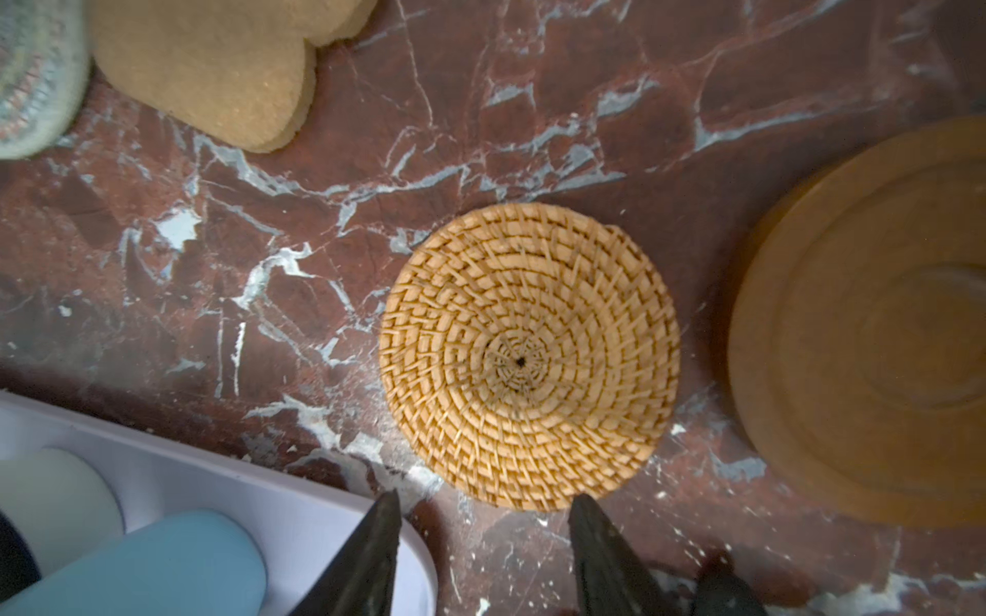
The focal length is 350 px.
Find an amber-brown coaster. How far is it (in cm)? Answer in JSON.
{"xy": [857, 328], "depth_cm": 10.1}
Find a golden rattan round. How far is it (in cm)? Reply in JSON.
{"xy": [529, 330], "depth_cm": 12.2}
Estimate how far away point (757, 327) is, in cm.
10.4
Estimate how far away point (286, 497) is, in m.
0.153
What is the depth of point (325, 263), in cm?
13.6
